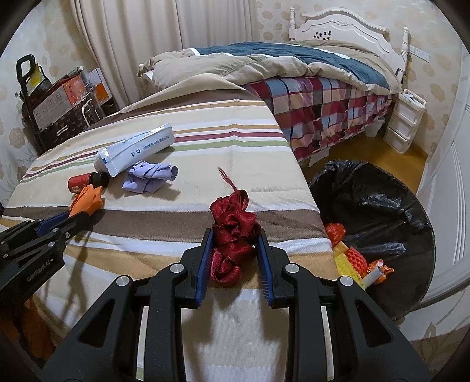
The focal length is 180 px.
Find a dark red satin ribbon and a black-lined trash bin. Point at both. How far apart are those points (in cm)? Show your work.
Dark red satin ribbon: pixel (235, 228), depth ≈ 11.1 cm
Black-lined trash bin: pixel (385, 222), depth ≈ 25.5 cm
Gap across the image ≈ 29.1 cm
Depth gap = 25.5 − 11.1 = 14.4 cm
Total distance = √(gap across the image² + depth gap²) = √(29.1² + 14.4²) = 32.5 cm
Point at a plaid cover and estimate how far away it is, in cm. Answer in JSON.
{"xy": [317, 113], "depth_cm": 61.7}
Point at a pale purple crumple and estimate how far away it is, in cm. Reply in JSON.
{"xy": [144, 177], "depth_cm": 16.5}
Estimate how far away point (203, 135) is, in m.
0.24
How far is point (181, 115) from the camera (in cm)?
29.0
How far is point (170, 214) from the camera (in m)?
0.15
